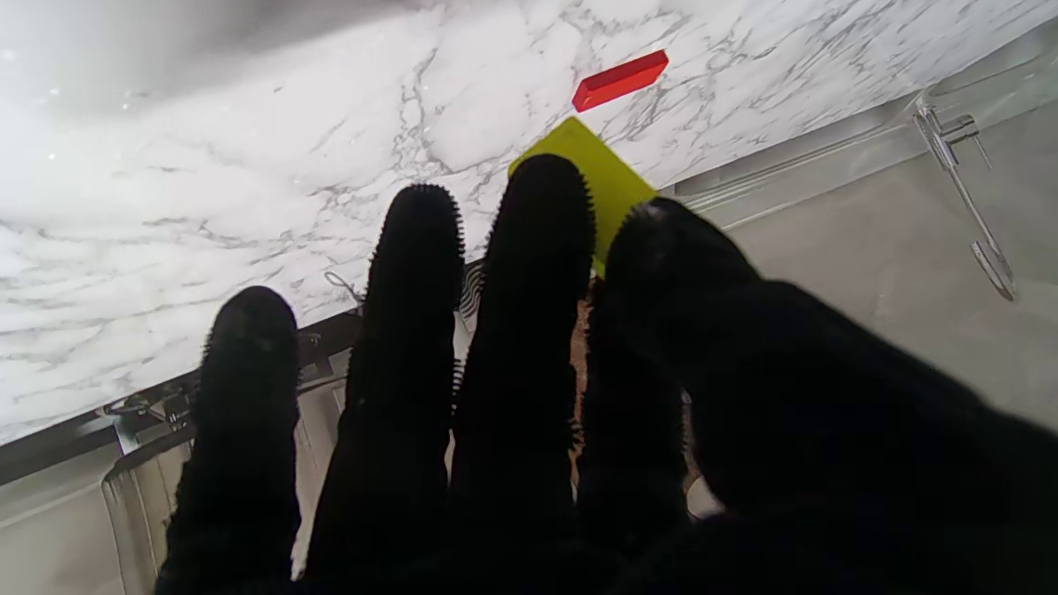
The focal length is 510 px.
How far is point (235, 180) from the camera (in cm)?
18.9
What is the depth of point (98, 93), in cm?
12.4
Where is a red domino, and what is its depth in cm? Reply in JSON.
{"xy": [632, 75], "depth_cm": 23.9}
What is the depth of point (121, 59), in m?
0.117
